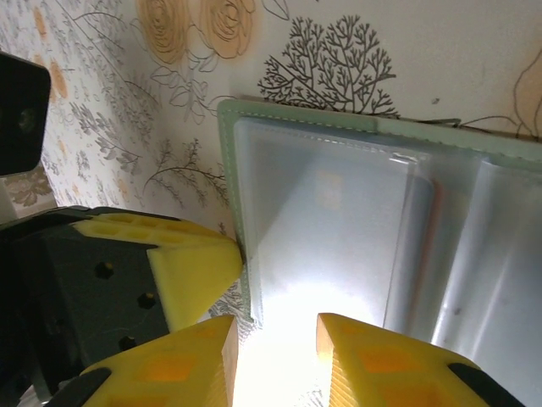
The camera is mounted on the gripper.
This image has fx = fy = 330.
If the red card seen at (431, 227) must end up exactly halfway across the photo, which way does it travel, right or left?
left

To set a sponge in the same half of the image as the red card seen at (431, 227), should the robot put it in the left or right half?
right

